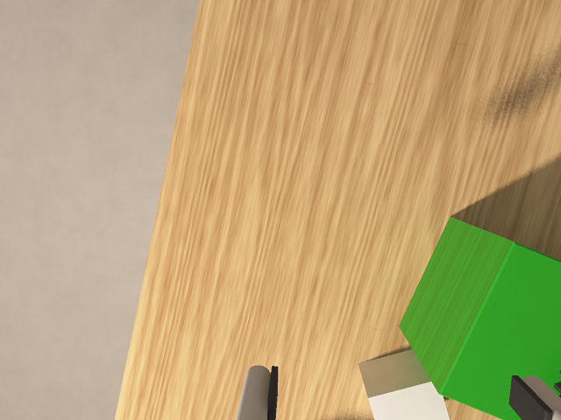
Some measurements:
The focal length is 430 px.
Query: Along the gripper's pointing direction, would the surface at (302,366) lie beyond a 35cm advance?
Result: No.
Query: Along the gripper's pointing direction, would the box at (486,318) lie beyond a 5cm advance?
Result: Yes.
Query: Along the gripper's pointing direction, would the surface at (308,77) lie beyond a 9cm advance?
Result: Yes.
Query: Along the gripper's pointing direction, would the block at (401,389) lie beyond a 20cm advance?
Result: No.
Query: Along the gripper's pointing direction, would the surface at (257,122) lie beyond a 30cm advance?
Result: No.
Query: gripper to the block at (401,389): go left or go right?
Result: right
